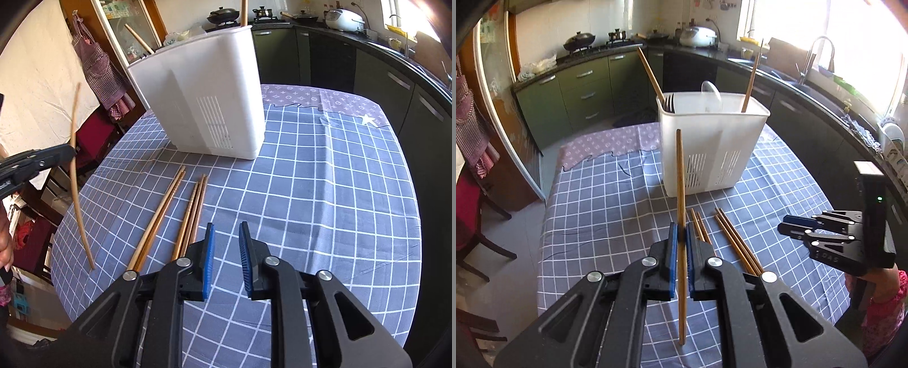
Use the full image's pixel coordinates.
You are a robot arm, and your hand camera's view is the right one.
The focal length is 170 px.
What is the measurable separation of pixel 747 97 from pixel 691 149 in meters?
0.122

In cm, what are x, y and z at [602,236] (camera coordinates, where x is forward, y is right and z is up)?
(24.2, -12.2, -8.0)

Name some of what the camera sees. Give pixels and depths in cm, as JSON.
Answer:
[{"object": "near-upright wooden chopstick", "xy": [681, 198], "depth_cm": 12.8}]

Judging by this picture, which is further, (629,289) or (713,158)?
(713,158)

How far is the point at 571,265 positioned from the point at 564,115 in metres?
1.585

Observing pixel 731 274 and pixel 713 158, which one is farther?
pixel 713 158

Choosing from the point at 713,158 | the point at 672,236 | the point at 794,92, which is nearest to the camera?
the point at 672,236

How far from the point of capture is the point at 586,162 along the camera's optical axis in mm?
341

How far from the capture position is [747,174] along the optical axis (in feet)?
1.131

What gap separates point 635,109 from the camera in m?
1.741

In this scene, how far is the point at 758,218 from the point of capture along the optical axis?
279mm

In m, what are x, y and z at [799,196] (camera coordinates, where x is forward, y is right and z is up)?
(0.315, 0.260, -0.024)

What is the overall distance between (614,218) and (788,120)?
853 mm

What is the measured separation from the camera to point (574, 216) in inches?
10.20

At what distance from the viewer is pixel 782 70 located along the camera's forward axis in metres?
0.902

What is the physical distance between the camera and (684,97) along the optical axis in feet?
0.703

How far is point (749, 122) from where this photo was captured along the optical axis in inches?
7.71

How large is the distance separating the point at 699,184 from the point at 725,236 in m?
0.094
